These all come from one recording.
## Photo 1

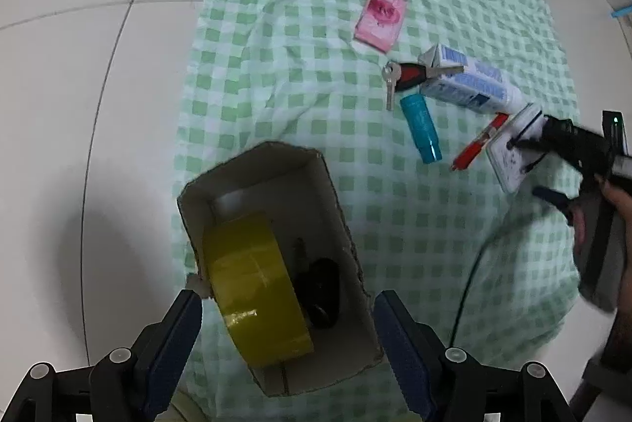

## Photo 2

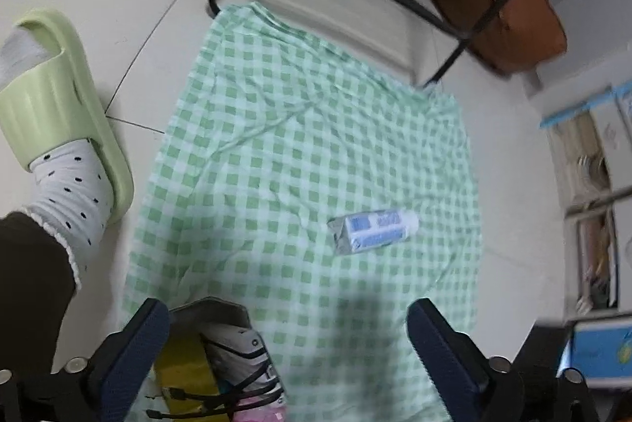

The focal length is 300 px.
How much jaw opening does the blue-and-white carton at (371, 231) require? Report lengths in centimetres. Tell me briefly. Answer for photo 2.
From the image, the width of the blue-and-white carton at (371, 231) is estimated at 4.6 cm.

